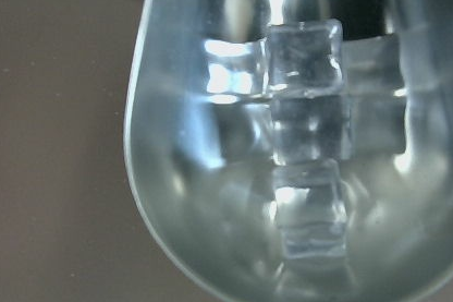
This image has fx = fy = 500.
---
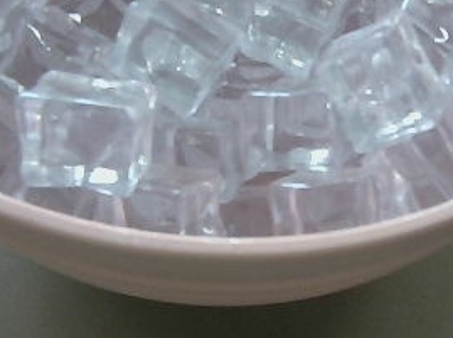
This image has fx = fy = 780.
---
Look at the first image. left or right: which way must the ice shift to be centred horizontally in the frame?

left

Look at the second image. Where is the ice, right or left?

left

